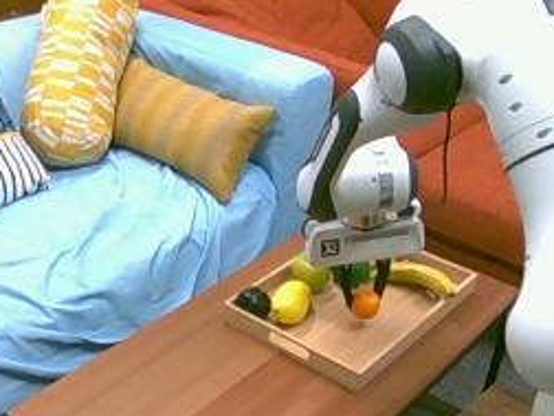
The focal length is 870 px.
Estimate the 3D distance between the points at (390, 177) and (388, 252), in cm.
21.7
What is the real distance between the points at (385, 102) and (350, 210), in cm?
21.2
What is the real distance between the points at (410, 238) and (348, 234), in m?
0.107
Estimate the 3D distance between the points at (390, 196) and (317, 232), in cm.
17.6
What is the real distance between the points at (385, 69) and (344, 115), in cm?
9.3
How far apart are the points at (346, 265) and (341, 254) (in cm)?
2.9
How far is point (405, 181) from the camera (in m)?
1.269
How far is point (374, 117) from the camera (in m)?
1.115
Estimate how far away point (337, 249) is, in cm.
144.4
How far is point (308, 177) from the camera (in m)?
1.282
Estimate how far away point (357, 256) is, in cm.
145.4
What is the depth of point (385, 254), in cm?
145.7
